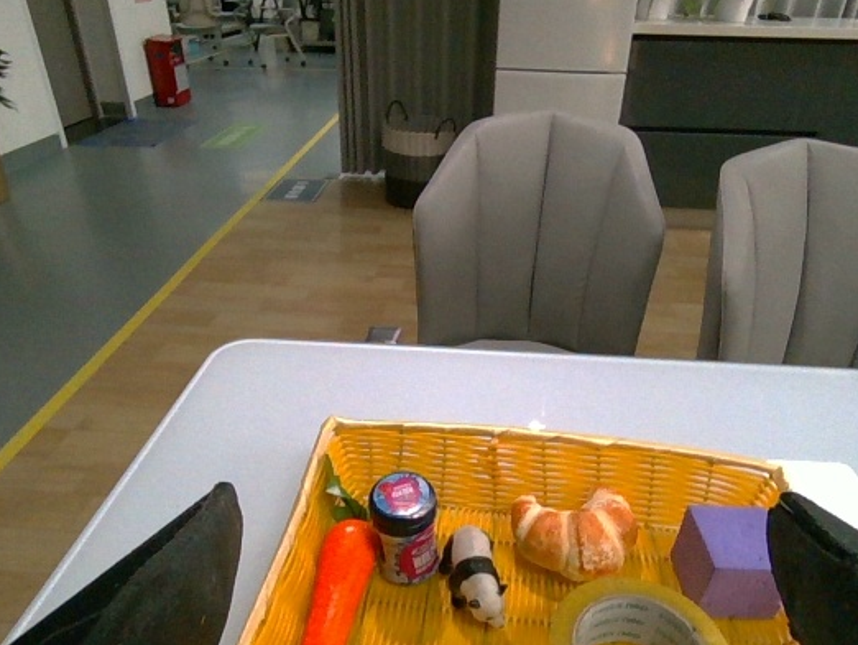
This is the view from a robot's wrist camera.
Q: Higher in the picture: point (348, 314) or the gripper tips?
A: Point (348, 314) is higher in the picture.
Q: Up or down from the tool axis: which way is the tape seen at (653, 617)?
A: It's down in the gripper's frame.
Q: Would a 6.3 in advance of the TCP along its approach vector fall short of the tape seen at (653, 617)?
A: Yes
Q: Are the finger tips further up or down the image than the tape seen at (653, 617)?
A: In the image, the finger tips appear further up.
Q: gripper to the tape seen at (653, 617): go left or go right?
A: Right, judging by the image.
